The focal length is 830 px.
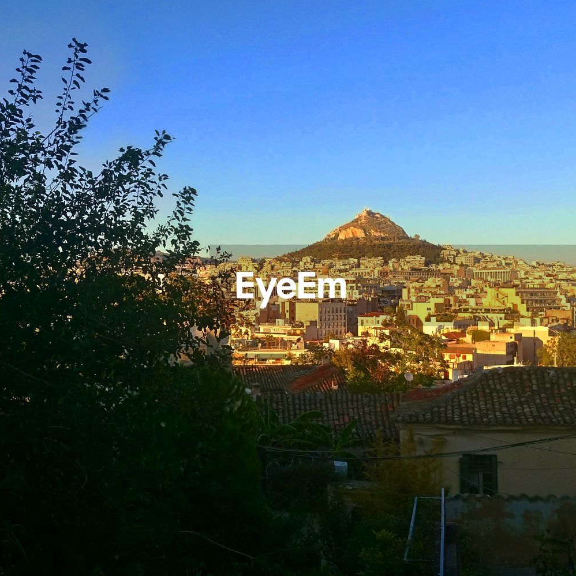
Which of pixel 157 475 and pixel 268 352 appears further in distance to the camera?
pixel 268 352

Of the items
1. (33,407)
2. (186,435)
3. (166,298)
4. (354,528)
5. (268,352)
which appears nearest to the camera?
(33,407)

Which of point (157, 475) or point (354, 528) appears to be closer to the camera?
point (157, 475)

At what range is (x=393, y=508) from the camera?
38.8 feet

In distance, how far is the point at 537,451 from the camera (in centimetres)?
1341

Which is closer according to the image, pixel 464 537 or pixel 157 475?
pixel 157 475

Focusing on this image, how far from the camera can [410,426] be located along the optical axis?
546 inches

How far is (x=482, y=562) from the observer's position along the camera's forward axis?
8617mm

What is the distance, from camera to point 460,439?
13666 millimetres

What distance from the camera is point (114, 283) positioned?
19.9 feet

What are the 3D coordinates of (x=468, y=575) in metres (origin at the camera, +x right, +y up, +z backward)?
(1.51, -2.40, -6.92)

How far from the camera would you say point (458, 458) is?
13.6 meters

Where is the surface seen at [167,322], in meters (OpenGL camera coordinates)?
(-0.93, -0.27, -6.47)

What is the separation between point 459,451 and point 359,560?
190 inches

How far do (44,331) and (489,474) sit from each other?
31.8 ft

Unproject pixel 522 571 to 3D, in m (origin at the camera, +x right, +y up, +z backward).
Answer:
(2.37, -2.87, -8.35)

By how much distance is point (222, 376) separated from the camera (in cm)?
1006

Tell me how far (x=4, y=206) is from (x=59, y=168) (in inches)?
22.5

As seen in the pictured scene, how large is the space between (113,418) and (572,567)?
4.06 meters

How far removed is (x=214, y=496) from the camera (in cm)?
982

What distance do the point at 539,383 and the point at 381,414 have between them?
464 cm

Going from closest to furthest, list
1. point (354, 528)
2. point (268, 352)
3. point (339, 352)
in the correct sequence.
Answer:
point (354, 528) → point (339, 352) → point (268, 352)

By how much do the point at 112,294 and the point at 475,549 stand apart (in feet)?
16.2
